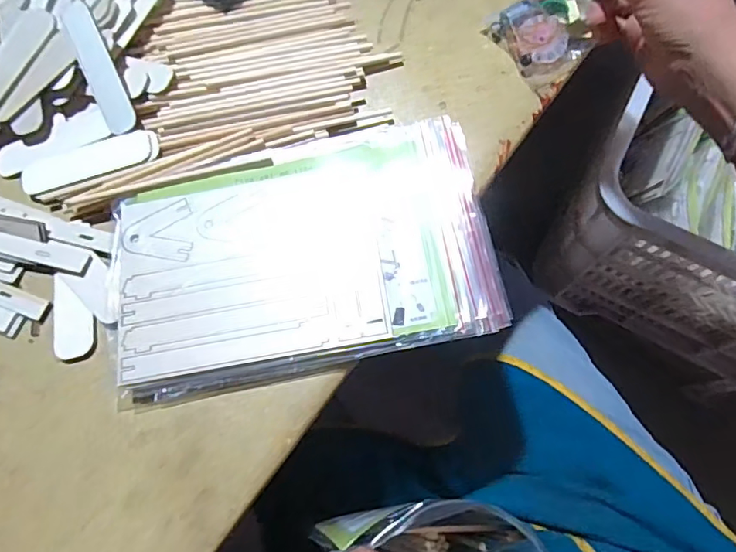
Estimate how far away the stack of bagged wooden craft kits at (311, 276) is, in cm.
36.6
